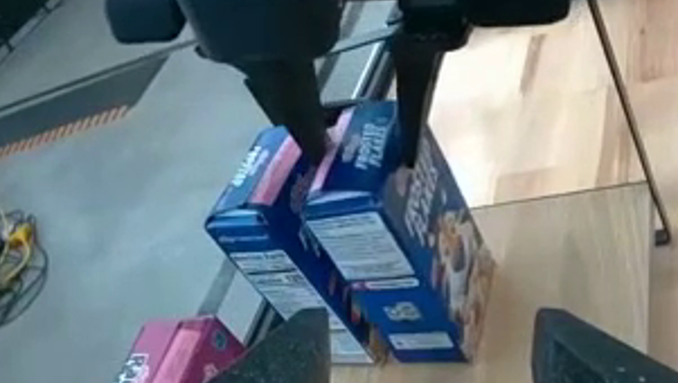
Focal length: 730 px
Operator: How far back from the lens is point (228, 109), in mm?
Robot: Approx. 3077 mm
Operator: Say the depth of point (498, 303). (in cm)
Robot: Approx. 39.4 cm
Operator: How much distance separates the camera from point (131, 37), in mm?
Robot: Approx. 306 mm
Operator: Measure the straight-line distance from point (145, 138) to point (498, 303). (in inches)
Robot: Approx. 120.3 in
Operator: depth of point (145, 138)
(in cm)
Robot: Approx. 328.5 cm
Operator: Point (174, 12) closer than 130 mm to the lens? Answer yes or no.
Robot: No
